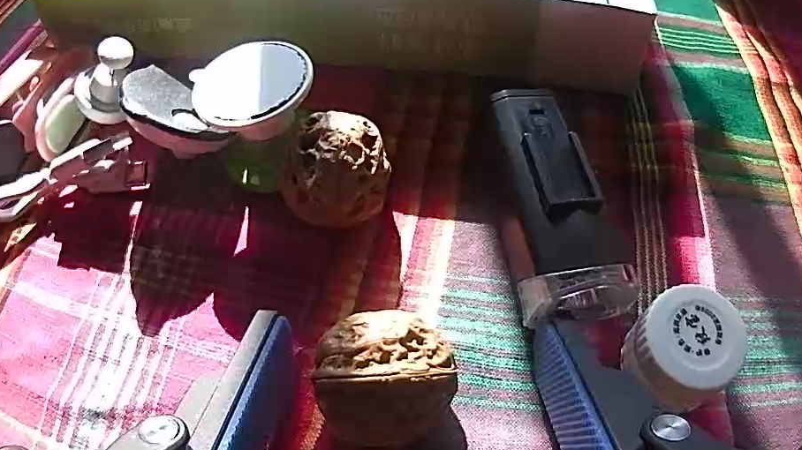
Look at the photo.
A point one quarter of the way from the white cap at <684, 348> toward the walnut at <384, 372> lies on which side of the white cap at <684, 348>, left or right? -> left
If each half of the frame held a separate inventory, which half's inventory, left or right, would be missing the white cap at <684, 348>? -> left
